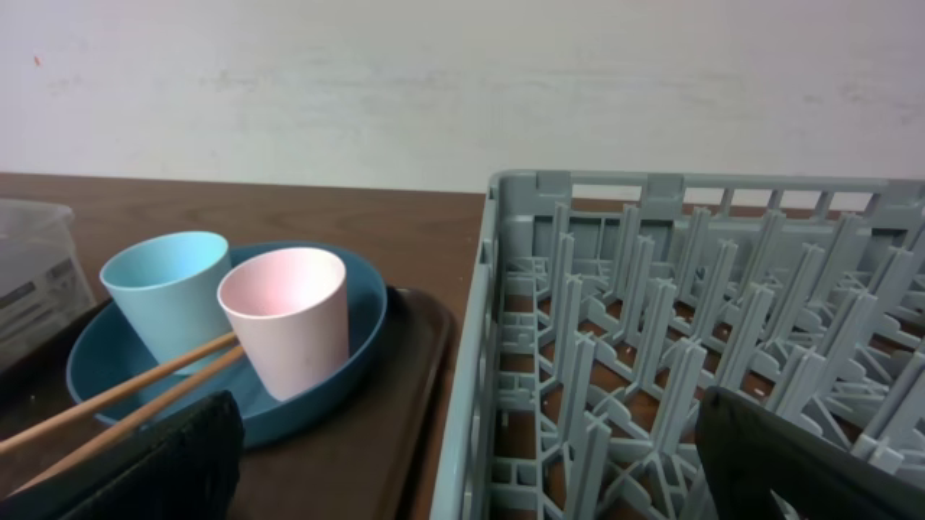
range to the plate at pixel (110,356) from gripper tips (cm) = 31.6
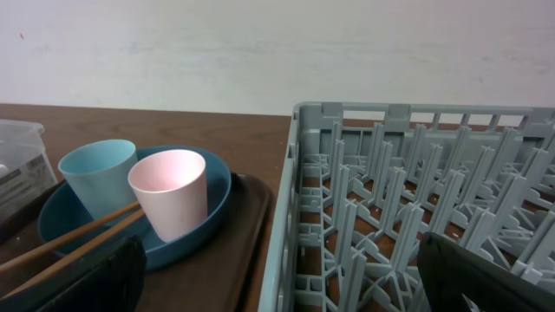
range to the light blue bowl at pixel (64,213) from gripper tips (cm) = 32.4
